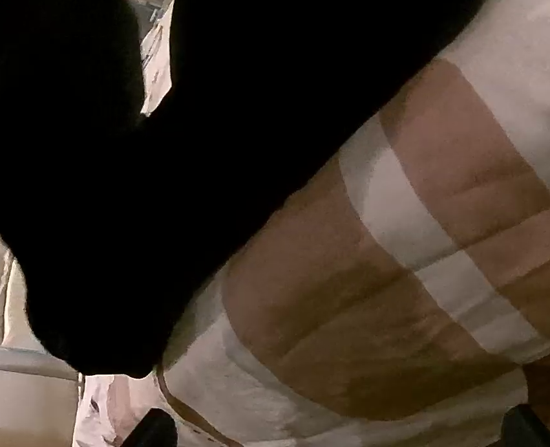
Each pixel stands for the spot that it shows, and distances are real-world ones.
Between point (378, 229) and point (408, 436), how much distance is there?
0.09 metres

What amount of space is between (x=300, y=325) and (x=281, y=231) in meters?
0.03

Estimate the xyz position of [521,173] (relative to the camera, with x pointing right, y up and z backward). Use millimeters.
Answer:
(52, 13, -74)

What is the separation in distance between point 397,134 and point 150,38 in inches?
72.07

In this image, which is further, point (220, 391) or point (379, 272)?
point (220, 391)

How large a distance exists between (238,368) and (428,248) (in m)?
0.11

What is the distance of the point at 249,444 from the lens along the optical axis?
0.21 m

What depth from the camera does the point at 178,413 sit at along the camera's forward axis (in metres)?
0.24

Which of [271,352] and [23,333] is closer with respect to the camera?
[271,352]

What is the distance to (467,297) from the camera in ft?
0.30

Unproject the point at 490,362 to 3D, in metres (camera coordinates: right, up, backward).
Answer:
(0.063, -0.040, -0.099)

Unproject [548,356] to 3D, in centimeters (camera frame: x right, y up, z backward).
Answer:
(7.9, -3.7, -9.1)

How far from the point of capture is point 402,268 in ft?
0.32

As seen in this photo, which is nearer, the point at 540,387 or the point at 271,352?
the point at 540,387

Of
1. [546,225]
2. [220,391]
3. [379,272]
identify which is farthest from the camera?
[220,391]

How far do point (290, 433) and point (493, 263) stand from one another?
0.14 meters

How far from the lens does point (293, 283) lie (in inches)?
4.95

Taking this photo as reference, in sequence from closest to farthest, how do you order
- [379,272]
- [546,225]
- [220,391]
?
1. [546,225]
2. [379,272]
3. [220,391]

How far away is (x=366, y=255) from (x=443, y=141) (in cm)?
3.7

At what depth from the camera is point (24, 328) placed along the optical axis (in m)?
0.95

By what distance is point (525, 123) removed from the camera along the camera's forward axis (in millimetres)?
70

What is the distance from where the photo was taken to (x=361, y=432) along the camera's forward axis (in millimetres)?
148

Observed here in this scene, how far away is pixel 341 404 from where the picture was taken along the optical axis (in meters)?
0.14
